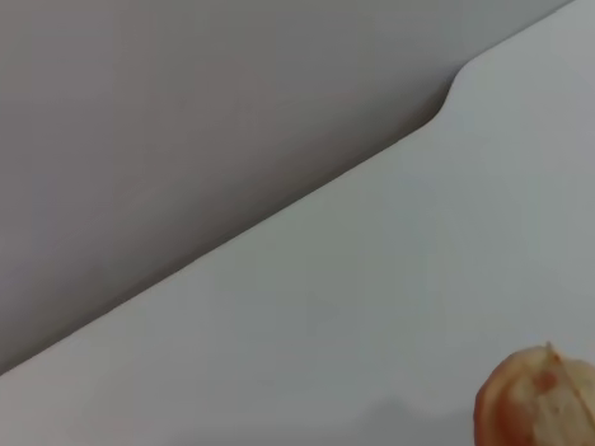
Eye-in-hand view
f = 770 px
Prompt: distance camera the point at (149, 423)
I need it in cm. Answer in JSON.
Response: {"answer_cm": 33.6}

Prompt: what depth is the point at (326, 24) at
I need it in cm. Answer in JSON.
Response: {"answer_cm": 37.3}

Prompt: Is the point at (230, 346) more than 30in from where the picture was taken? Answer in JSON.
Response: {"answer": false}

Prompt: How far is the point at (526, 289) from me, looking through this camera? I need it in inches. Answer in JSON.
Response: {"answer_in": 14.5}

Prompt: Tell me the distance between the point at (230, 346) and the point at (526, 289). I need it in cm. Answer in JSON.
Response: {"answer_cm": 14.1}

